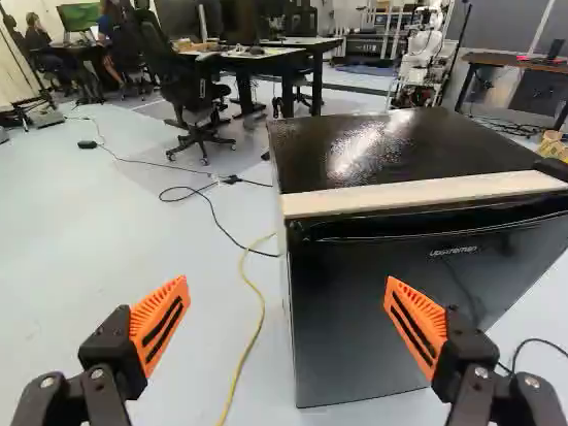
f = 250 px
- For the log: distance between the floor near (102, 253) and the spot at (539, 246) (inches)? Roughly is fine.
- 69 inches.
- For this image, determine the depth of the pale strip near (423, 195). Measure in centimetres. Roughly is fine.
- 34 centimetres.
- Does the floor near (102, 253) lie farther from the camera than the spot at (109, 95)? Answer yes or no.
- No.
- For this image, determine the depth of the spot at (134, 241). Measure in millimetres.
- 1435 millimetres.
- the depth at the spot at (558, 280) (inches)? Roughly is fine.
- 44 inches.
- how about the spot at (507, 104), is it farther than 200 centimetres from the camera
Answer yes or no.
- Yes.
